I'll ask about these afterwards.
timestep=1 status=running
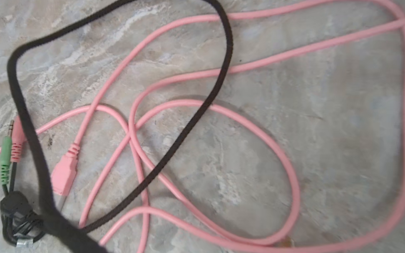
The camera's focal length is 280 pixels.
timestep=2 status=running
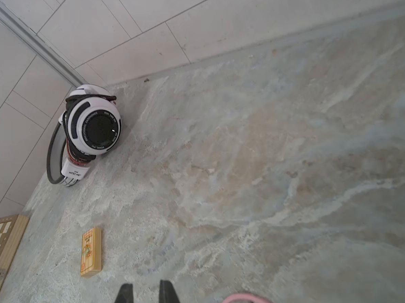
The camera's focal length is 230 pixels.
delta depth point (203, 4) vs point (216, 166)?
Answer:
Roughly 81 mm
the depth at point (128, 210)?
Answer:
Roughly 311 mm
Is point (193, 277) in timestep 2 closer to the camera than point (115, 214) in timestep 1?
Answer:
No
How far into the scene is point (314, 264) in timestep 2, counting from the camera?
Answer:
Roughly 190 mm
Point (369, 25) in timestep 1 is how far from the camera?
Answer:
Roughly 201 mm
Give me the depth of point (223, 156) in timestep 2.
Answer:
Roughly 280 mm
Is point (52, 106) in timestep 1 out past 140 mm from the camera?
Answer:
Yes
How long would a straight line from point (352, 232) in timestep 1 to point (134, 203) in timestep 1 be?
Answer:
Roughly 128 mm
